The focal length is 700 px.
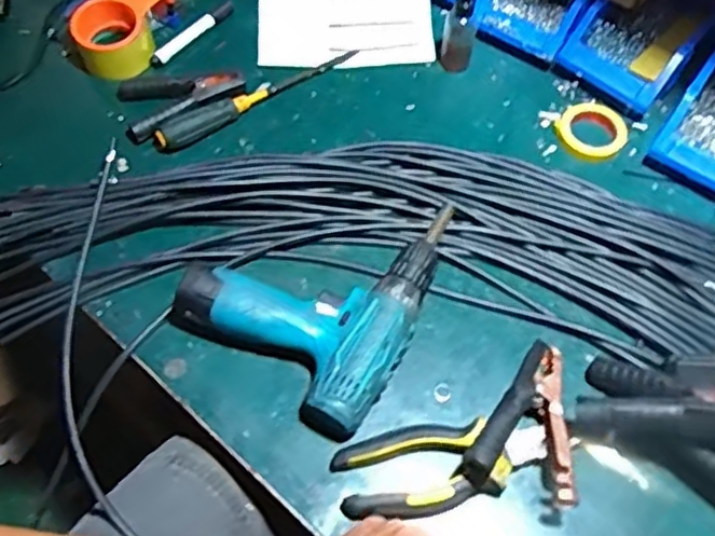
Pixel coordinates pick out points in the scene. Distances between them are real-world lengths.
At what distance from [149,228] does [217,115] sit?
14.9 cm

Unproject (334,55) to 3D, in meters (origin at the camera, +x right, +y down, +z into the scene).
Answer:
(-0.028, -0.259, 0.826)

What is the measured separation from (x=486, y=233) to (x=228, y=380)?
282 mm

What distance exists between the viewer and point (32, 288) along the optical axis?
648 mm

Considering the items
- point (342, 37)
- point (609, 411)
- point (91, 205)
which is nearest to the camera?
point (609, 411)

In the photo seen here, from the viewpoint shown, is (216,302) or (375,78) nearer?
(216,302)

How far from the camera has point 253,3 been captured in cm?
84.4

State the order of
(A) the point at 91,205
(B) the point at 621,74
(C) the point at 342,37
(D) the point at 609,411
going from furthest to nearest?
(C) the point at 342,37
(B) the point at 621,74
(A) the point at 91,205
(D) the point at 609,411

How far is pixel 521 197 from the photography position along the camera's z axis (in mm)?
708

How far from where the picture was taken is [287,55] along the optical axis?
32.45 inches

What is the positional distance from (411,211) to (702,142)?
31.0cm

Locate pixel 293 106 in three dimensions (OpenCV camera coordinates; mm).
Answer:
(-72, -183, 771)

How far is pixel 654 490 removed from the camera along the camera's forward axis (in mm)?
596

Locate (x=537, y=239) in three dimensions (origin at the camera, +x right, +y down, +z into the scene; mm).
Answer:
(173, -29, 685)

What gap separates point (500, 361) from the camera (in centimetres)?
64.5

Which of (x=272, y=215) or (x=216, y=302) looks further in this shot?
(x=272, y=215)

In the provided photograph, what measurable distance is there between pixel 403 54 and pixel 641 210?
0.317 meters

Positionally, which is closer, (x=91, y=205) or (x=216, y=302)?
(x=216, y=302)

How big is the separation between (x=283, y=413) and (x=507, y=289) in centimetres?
24.2

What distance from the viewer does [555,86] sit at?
0.789m

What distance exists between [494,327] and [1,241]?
476 mm

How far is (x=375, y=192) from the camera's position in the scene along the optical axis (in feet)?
2.361

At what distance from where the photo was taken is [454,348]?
0.652 m
